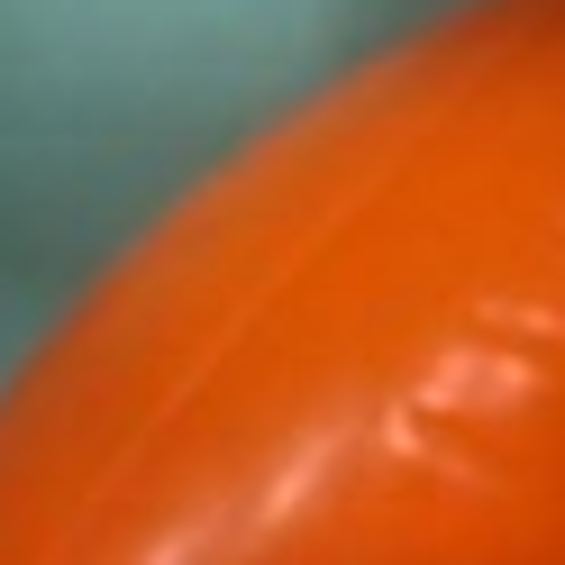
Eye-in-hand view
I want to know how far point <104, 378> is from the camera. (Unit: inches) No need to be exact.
3 inches
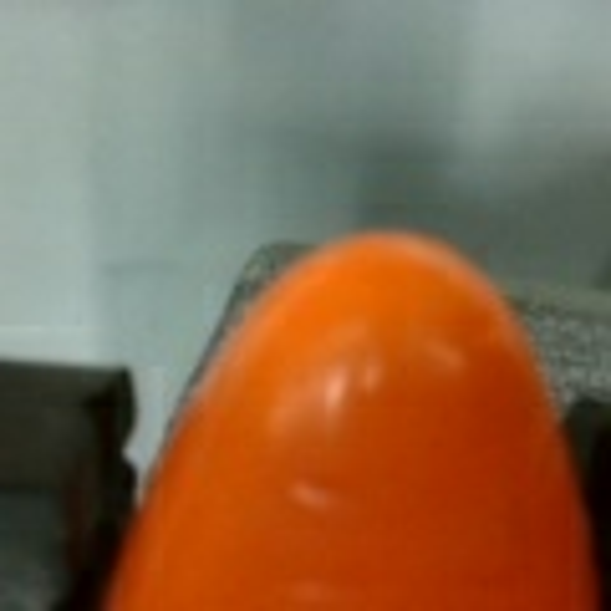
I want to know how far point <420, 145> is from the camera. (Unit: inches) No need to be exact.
9 inches
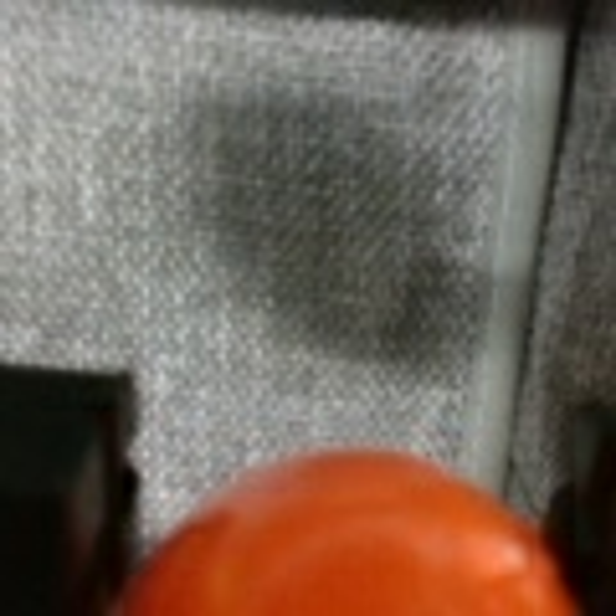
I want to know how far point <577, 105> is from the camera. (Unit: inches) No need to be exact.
5 inches
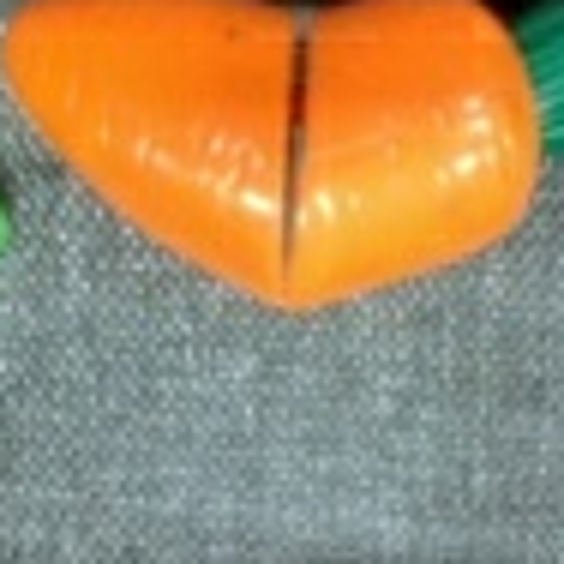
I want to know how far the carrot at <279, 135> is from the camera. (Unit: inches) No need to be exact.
4 inches
